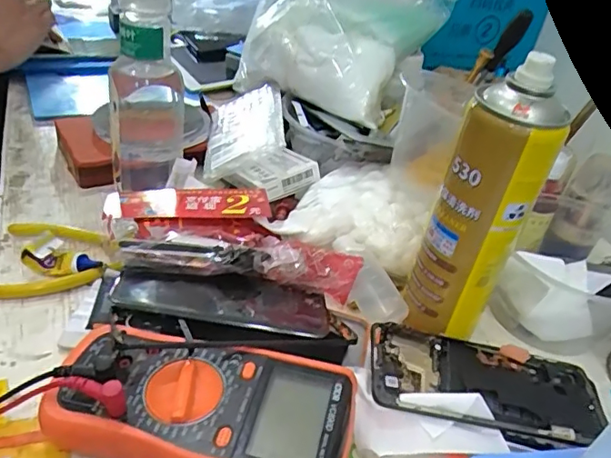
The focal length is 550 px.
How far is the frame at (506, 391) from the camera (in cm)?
39.0
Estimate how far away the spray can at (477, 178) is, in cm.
39.0
